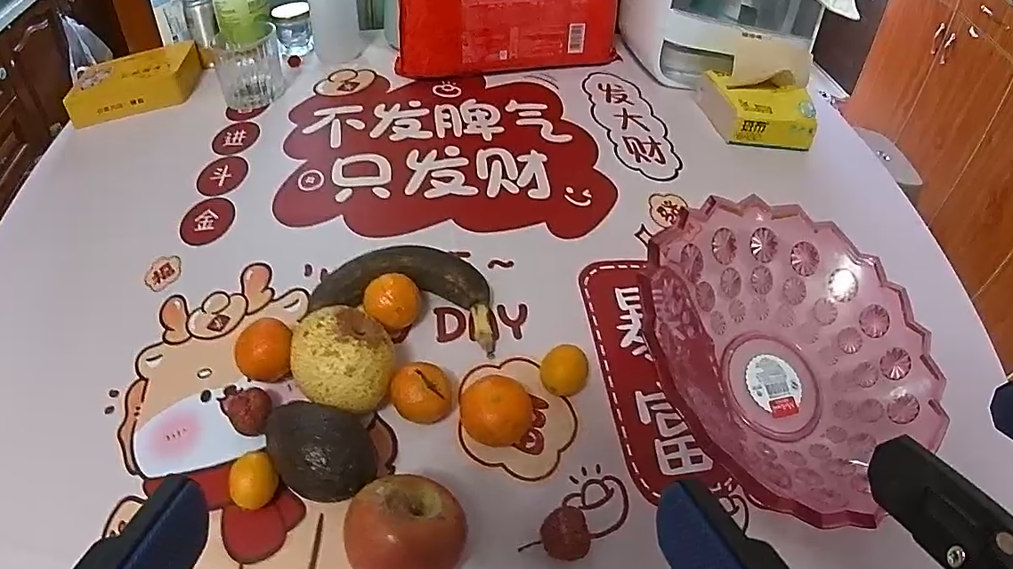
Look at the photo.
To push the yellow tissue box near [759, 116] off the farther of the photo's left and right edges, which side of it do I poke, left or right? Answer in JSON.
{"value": "right"}
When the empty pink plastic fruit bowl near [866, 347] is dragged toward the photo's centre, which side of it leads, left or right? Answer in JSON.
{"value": "left"}
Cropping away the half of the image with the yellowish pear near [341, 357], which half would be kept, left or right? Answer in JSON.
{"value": "right"}
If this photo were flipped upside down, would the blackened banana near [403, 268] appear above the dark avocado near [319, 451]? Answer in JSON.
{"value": "no"}
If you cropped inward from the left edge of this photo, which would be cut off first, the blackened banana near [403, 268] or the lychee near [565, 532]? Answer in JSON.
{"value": "the blackened banana"}
